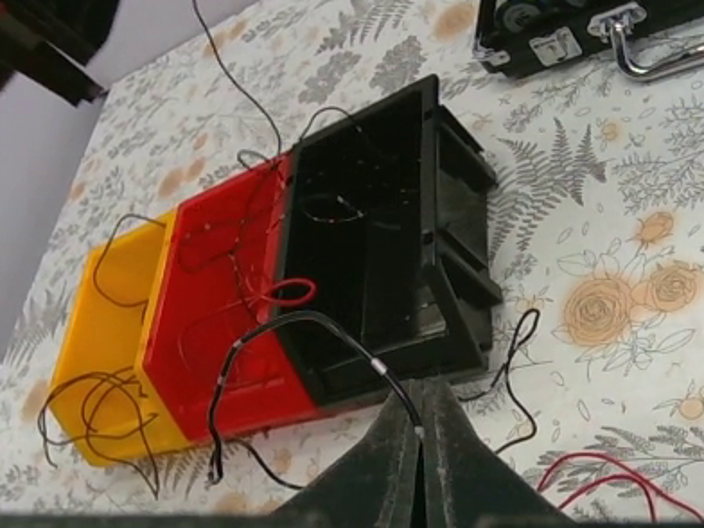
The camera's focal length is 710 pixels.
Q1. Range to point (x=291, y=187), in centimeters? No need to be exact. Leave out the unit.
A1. 48

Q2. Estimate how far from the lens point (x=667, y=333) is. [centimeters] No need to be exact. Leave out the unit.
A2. 34

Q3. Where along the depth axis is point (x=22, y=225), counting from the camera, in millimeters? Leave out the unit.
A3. 971

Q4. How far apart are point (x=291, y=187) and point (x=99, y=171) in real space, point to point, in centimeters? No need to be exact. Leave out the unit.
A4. 53

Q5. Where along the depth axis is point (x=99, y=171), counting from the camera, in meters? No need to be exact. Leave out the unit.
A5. 0.93

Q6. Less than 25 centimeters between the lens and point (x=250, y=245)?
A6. no

